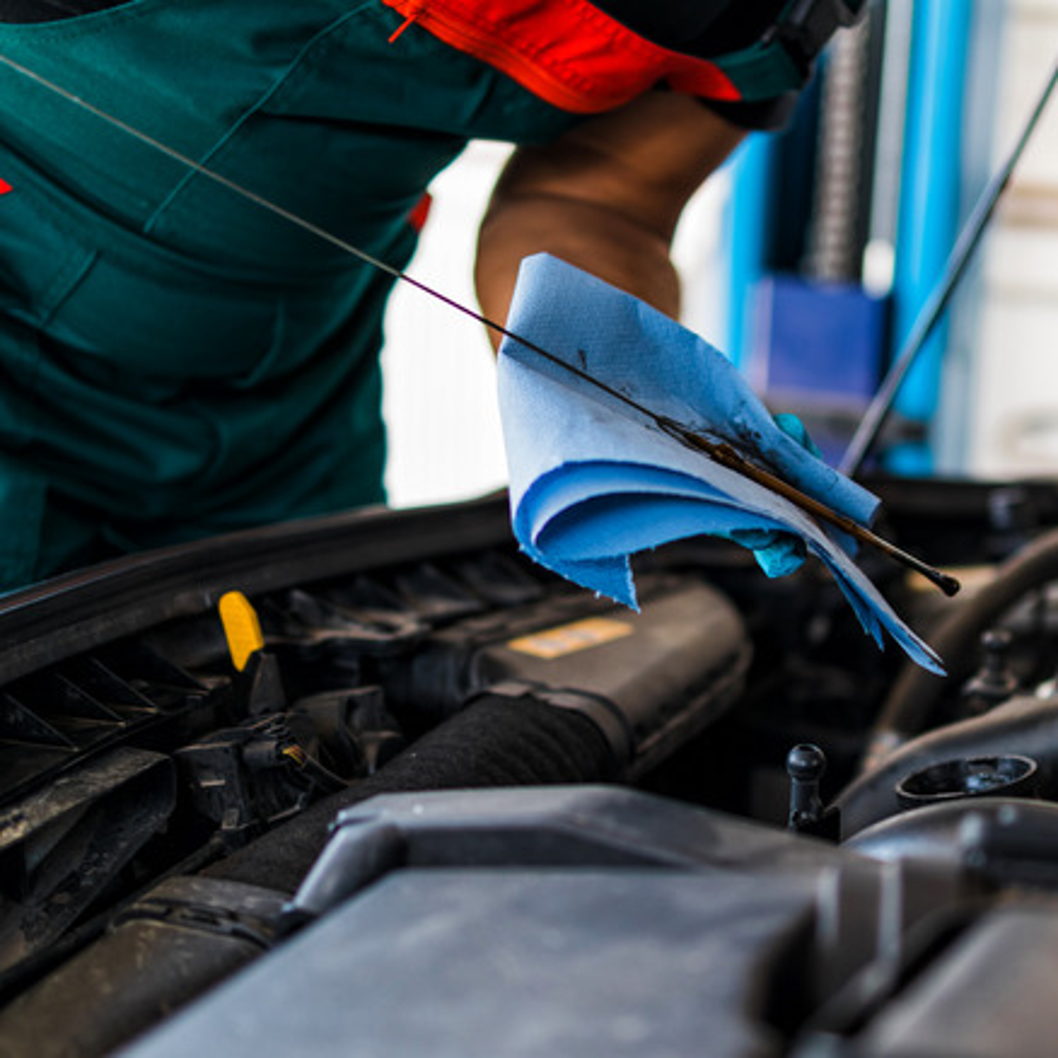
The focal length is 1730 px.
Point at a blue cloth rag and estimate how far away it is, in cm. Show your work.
Position in the image: (643, 467)
Opposite edges: (503, 346), (938, 660)
Apparent span = √((938 − 503)² + (660 − 346)²) = 536 px
True span ≈ 20.1 cm
Distance from the camera = focal length × true span / apparent span = 1730 × 20.1 / 536 = 64.9 cm
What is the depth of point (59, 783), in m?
0.652
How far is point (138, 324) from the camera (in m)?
0.937
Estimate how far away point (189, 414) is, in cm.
101.9
